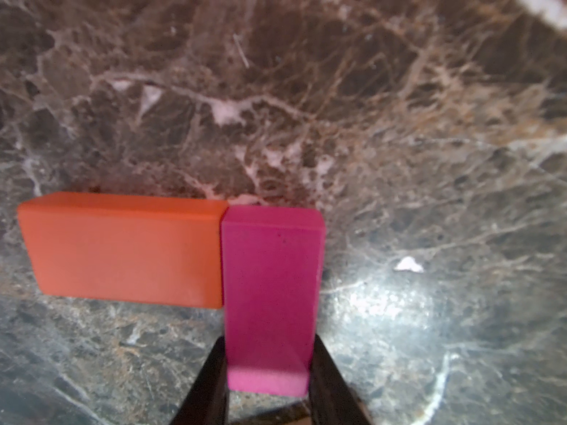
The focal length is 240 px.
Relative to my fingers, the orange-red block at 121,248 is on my left.
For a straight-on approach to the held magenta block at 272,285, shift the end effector 0.1 centimetres to the right and 3.8 centimetres up.
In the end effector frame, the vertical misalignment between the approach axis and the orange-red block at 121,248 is 4.6 centimetres up.
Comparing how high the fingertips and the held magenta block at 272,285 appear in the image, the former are lower.
